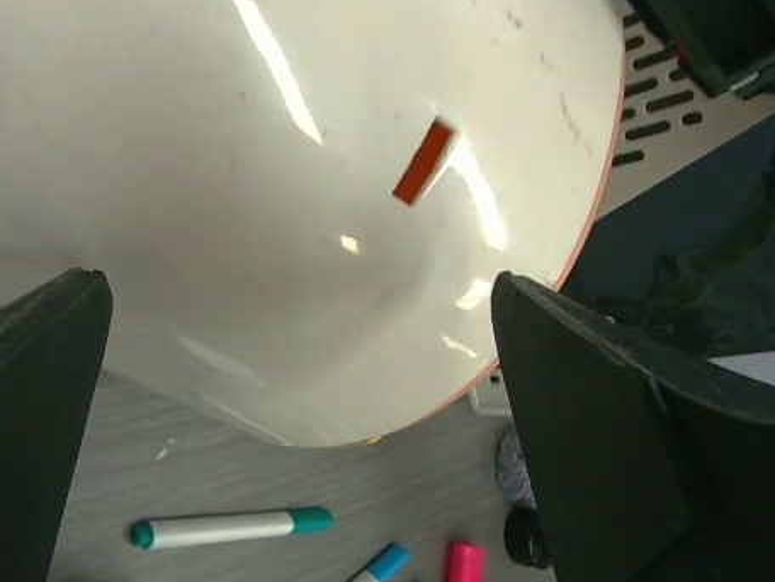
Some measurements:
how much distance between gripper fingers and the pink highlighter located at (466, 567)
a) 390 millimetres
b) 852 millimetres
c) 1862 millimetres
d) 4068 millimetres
a

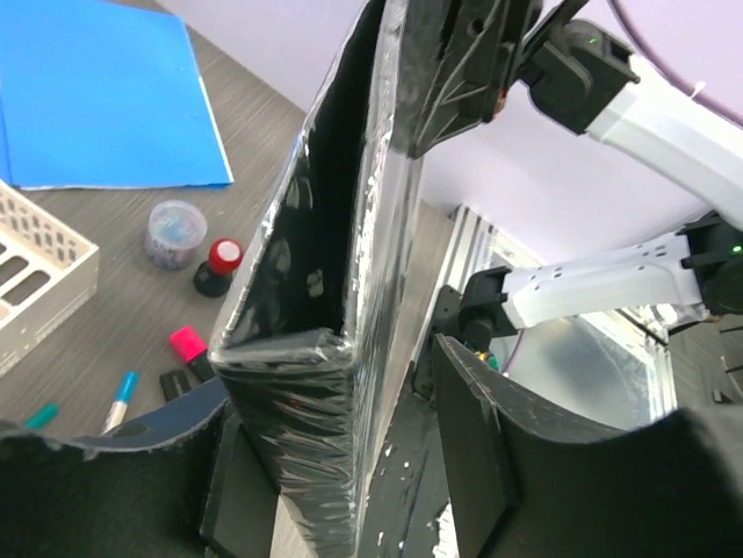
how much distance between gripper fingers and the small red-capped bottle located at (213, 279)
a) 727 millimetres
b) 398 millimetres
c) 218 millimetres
b

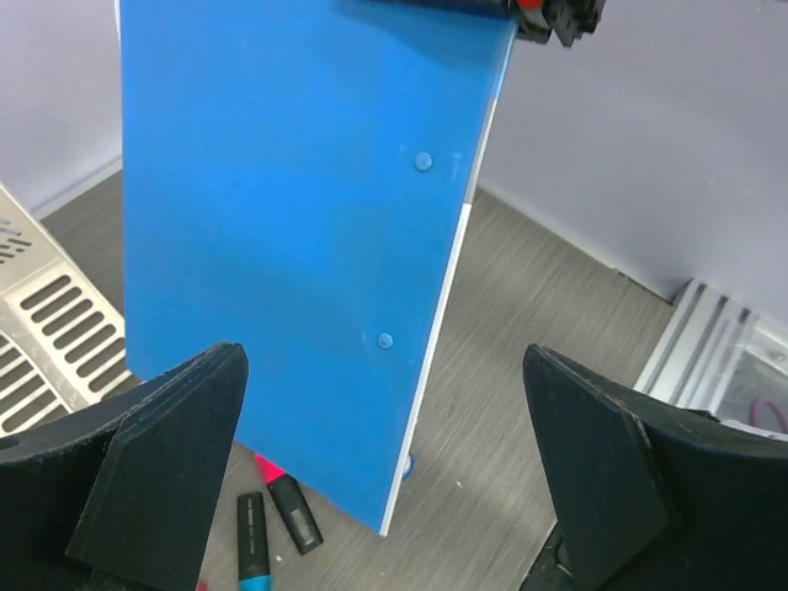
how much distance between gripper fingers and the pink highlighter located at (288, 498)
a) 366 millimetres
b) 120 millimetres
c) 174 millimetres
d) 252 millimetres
a

